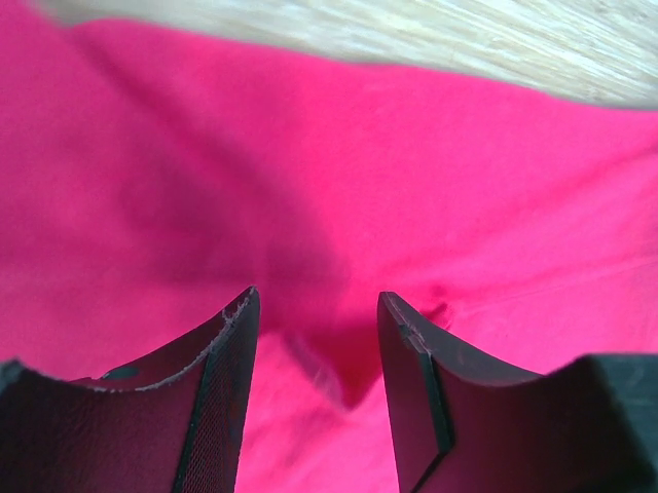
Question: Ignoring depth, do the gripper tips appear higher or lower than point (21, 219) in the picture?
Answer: lower

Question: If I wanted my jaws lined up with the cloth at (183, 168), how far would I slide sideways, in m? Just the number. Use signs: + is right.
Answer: -0.045

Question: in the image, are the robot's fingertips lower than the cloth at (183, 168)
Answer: yes

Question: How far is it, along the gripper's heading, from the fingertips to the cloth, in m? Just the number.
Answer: 0.024

